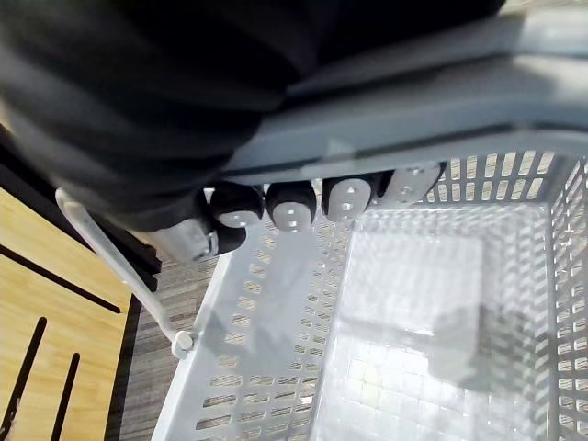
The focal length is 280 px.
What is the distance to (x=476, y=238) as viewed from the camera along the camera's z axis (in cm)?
29.4

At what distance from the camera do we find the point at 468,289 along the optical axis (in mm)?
282

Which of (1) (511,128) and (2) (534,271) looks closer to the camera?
(1) (511,128)

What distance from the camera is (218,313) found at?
19.5 cm

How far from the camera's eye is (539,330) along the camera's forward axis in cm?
24.4

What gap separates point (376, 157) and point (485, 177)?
269 mm

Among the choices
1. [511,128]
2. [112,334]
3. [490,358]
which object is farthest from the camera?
[112,334]

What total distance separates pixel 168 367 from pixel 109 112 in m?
1.049

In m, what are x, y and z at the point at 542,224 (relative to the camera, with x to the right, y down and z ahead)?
(0.245, -0.007, 0.267)

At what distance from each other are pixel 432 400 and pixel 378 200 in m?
0.261

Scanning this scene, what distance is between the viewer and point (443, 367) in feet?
0.880

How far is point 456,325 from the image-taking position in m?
0.276

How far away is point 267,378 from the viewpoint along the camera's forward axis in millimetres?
236

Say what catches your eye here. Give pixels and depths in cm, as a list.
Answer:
- white basket (276, 367): 24.5 cm

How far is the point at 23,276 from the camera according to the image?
73.8 cm

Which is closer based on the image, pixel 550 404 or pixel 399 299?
pixel 550 404

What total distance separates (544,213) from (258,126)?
327 millimetres

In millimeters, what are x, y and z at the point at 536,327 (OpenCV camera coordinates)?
(221, 85, 246)
